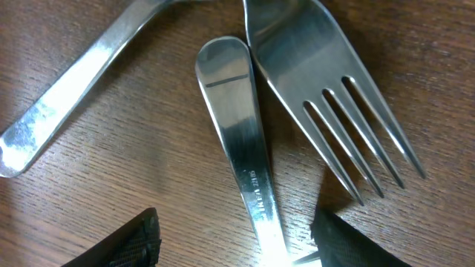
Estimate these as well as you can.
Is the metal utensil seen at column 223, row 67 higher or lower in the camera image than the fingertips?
higher

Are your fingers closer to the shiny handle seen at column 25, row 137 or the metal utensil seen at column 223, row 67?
closer: the metal utensil

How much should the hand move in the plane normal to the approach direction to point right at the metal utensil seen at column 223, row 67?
left: 0.1 inches; up: 2.3 inches

